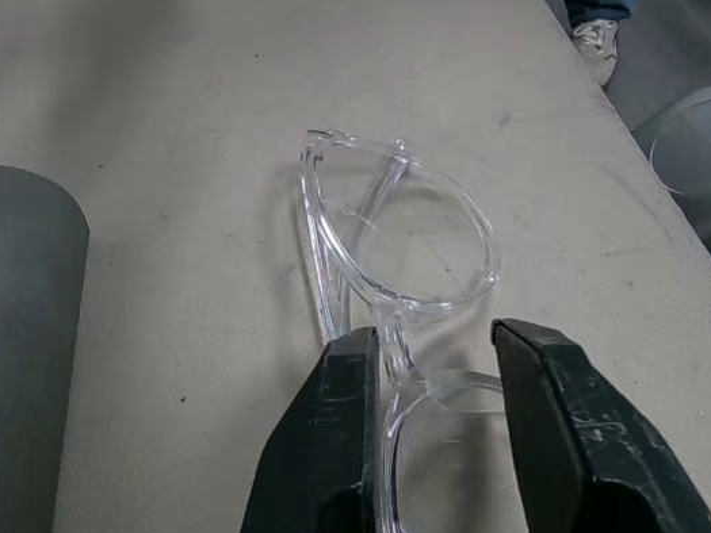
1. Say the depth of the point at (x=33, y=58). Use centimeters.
The distance between the lens and the point at (x=33, y=58) is 18.0cm.
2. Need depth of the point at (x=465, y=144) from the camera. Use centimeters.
Looking through the camera, the point at (x=465, y=144) is about 14.9cm away.
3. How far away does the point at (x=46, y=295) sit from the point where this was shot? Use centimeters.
The point at (x=46, y=295) has a depth from the camera of 12.7cm.
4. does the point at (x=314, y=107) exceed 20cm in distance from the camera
No
